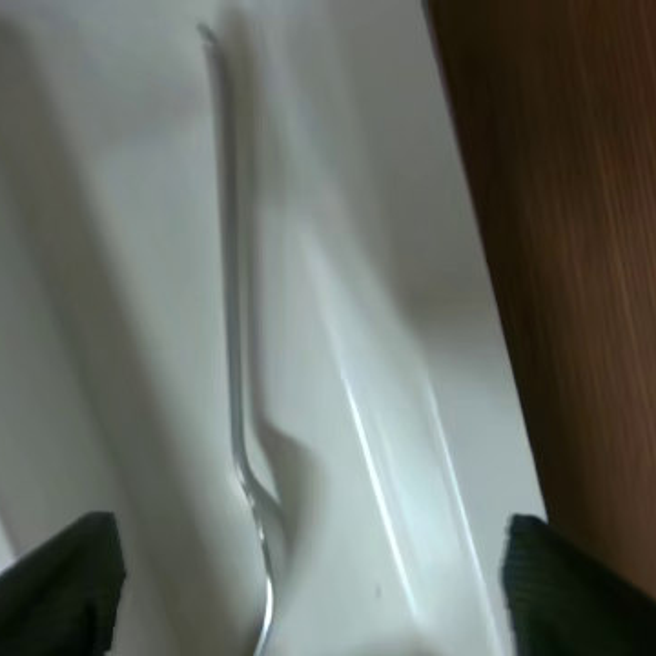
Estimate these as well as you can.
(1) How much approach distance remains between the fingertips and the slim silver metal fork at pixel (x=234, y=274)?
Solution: 0.086 meters
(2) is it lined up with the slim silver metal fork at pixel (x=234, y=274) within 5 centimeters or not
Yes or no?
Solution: Yes
